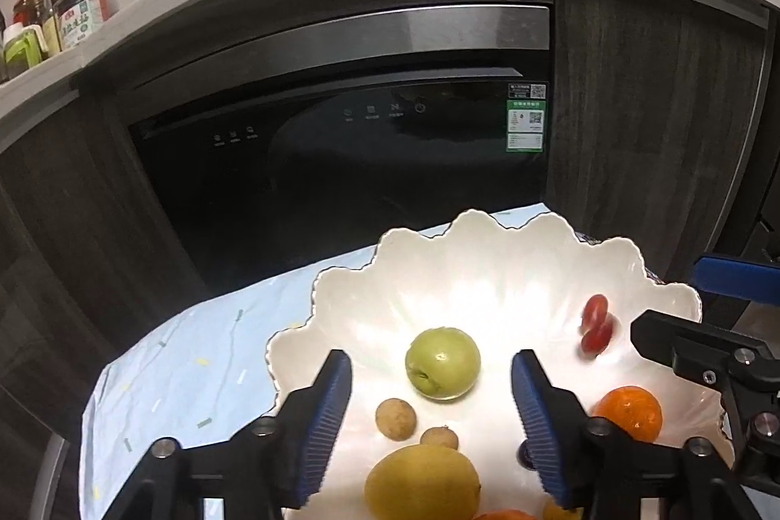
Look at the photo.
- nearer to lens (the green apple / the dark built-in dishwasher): green apple
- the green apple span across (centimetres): 4.7
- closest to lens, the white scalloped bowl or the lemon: lemon
